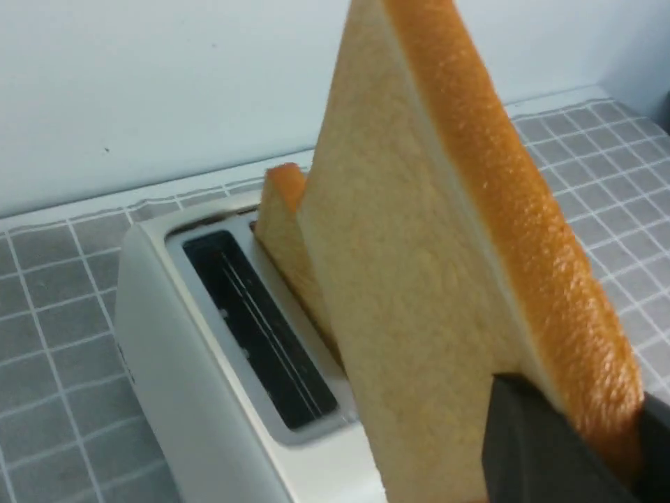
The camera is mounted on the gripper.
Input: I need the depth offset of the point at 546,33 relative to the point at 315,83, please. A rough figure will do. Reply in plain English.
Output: Approximately 5 inches.
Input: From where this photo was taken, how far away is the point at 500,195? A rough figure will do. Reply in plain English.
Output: Depth: 4 inches.
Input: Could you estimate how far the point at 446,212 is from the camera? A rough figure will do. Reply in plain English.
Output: Roughly 5 inches from the viewpoint.
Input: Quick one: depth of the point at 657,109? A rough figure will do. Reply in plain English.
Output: Maybe 43 inches.
